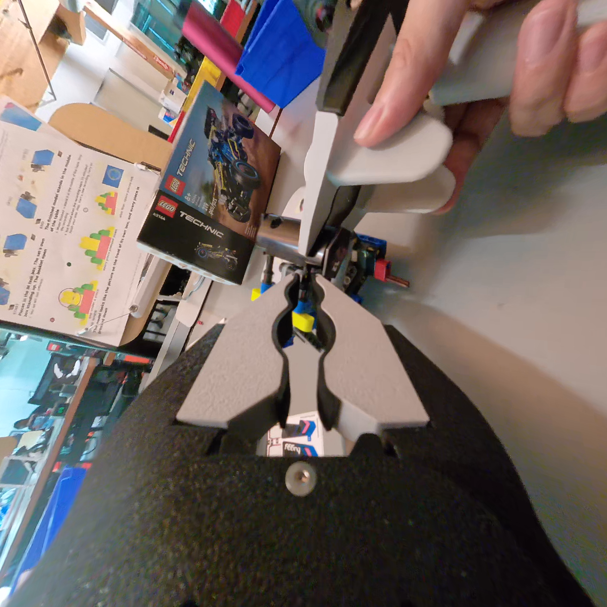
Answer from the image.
Is the spot at pixel (160,385) nearer the camera than the spot at pixel (431,108) is? Yes
Would you say the spot at pixel (472,299) sits under 30 cm away from the camera? Yes
What distance separates the spot at pixel (590,509) from the camera? A rough figure will do. 9 cm
Depth to the spot at pixel (56,34), please. A rough figure will do. 473 cm
Is it the spot at pixel (99,398) or the spot at pixel (125,233) that's closer to the camera? The spot at pixel (125,233)
Could you work out the distance between the spot at pixel (160,385) and the spot at pixel (472,299)? A rough figure will do. 15 cm
What's the distance between the spot at pixel (56,34) and the spot at pixel (431,108)? A rough figure will do. 818 cm
